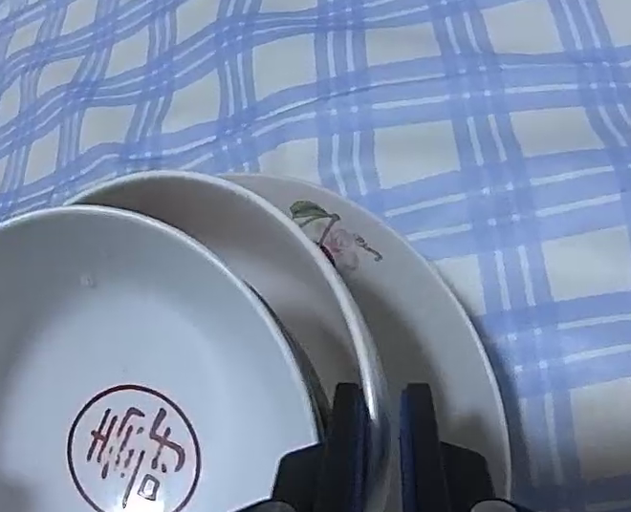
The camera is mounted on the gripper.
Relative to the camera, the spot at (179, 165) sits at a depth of 9.7 in.
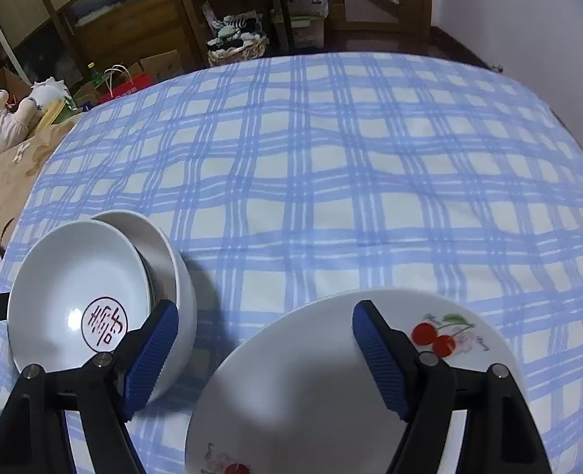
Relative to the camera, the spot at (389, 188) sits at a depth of 7.6 in.
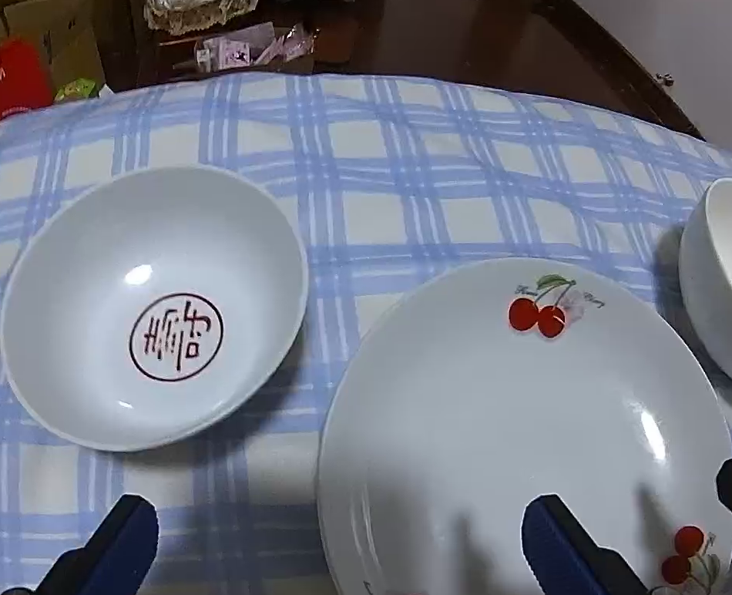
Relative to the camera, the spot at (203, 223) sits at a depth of 7.2 in.
